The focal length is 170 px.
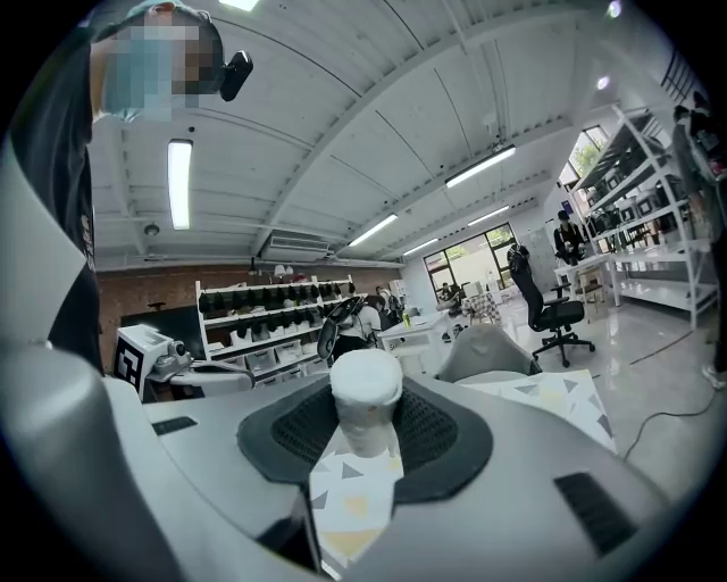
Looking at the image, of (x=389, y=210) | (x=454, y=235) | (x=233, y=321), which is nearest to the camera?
(x=233, y=321)

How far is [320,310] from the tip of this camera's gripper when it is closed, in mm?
3276

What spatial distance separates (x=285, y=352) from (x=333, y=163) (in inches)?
112.15

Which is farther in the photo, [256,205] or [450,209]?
[450,209]

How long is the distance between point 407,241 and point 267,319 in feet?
13.608

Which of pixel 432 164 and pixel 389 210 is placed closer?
pixel 432 164

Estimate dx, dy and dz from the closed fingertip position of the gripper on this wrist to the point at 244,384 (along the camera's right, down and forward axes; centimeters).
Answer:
(-14.7, 6.7, 6.9)

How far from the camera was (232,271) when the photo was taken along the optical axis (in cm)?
272.2

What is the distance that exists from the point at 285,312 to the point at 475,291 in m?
3.526

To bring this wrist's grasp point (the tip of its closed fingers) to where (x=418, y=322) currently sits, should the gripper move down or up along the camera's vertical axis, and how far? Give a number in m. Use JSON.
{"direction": "down", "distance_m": 0.279}

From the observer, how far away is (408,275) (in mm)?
5279

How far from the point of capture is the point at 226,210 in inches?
78.08

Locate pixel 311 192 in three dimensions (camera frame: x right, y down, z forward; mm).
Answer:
(-812, -1459, 2310)

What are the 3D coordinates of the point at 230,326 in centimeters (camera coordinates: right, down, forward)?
(-216.3, 58.3, 228.7)

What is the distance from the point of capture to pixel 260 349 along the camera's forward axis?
2351 millimetres

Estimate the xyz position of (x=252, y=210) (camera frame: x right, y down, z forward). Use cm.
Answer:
(-174.0, -121.8, 222.4)

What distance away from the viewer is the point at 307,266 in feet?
13.064

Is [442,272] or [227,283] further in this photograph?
[442,272]

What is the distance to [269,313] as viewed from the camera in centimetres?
252.5

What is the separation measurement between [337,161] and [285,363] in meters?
3.005

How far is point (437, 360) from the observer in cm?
140.4

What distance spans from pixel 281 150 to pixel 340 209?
1555 mm

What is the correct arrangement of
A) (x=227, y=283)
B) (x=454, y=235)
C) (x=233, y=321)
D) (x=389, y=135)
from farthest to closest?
(x=454, y=235), (x=227, y=283), (x=233, y=321), (x=389, y=135)

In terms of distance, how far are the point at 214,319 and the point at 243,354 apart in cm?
65.5

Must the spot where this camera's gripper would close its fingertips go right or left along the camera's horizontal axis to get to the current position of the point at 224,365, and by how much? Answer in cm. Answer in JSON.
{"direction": "left", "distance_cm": 20.3}

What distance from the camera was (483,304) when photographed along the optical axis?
2926 mm

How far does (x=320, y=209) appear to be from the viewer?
2779 millimetres
